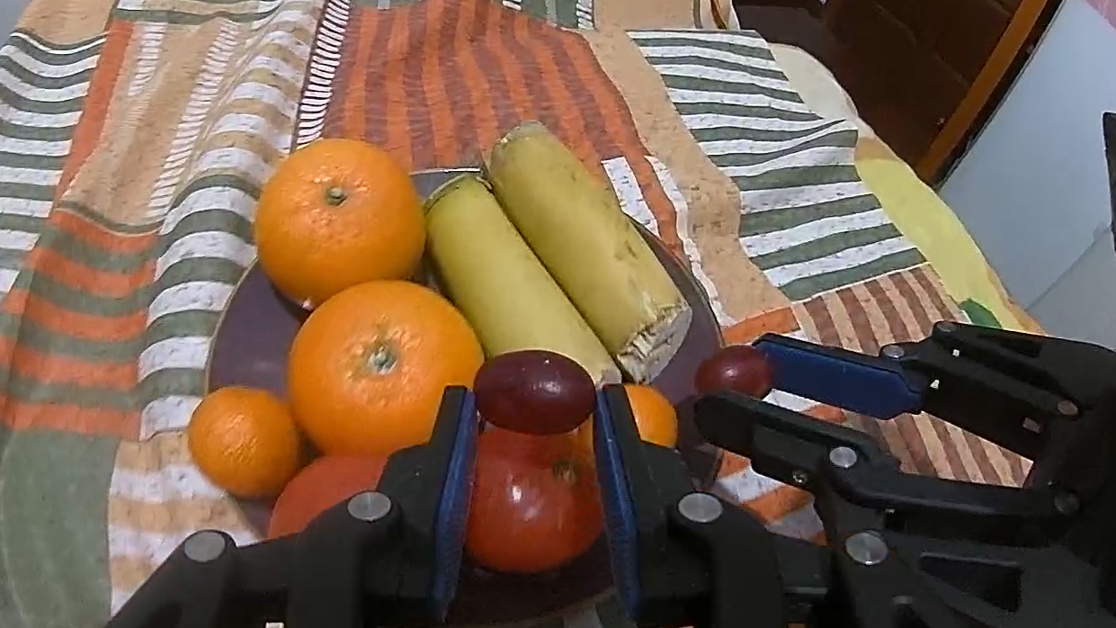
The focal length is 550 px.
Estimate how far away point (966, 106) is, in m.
0.942
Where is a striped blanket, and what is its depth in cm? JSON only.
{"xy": [160, 130], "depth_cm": 26.0}
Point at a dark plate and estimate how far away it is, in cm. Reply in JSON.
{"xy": [260, 320], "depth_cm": 19.4}
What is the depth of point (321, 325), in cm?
15.7
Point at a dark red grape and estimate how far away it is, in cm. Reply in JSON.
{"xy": [540, 394], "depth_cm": 11.3}
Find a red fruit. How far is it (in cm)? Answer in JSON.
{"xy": [535, 515], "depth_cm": 13.3}
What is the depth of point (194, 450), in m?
0.136
